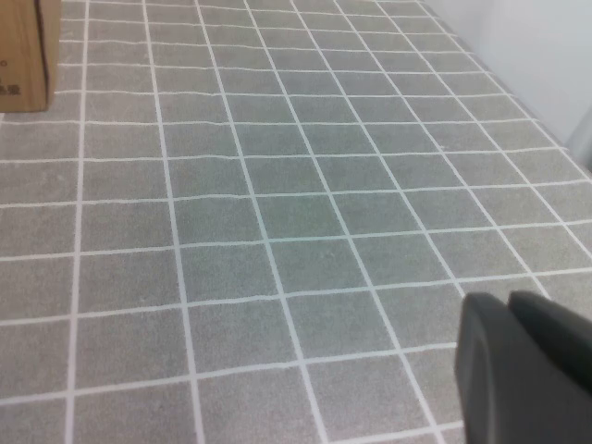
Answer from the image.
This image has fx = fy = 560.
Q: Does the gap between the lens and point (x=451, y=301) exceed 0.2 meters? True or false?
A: true
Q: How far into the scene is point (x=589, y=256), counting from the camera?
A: roughly 365 millimeters
